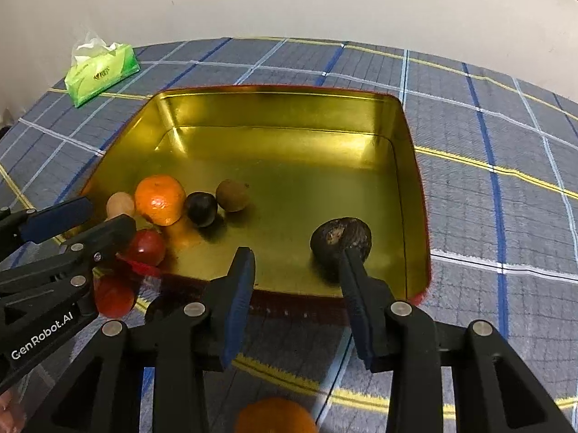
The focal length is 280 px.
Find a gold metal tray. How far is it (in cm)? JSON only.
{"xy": [316, 155], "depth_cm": 24.9}
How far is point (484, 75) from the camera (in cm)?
36.5
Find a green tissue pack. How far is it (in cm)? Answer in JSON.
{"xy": [100, 66], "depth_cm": 35.7}
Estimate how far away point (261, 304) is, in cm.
13.6
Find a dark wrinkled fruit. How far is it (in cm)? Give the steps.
Position in the image: (334, 235)
Edge pixels: (317, 263), (365, 224)
Apparent span = √((365 − 317)² + (263 − 224)²) = 62 px
Physical span ≈ 3.8 cm
Distance from the camera = focal length × physical span / apparent span = 280 × 3.8 / 62 = 17.2 cm
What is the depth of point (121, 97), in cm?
36.3
